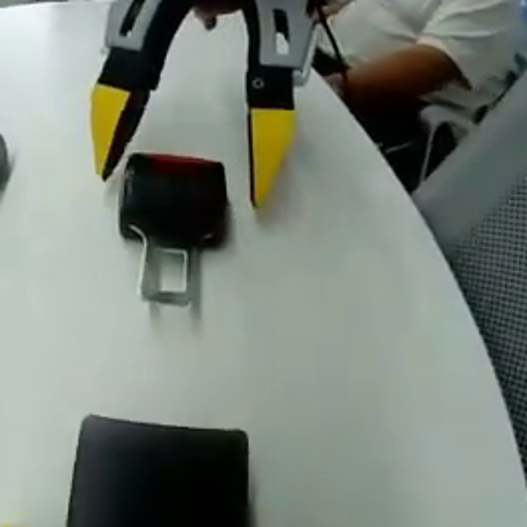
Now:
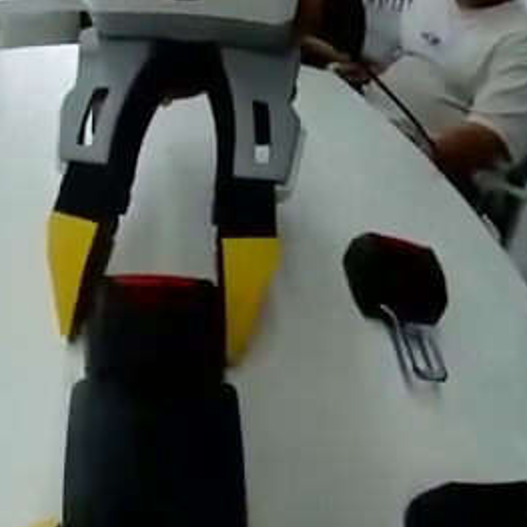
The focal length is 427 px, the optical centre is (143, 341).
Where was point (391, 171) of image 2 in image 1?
hidden
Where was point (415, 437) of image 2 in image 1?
[160, 355]
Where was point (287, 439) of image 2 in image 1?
out of view
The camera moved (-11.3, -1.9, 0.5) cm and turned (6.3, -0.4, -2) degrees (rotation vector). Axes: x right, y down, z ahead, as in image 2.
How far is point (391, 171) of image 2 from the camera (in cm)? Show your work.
Match in image 1: hidden, so can't triangulate
Depth ≈ 32.7 cm
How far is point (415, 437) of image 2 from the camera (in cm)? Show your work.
Match in image 1: (160, 355)
Lens distortion: too large to triangulate
Depth ≈ 15.8 cm
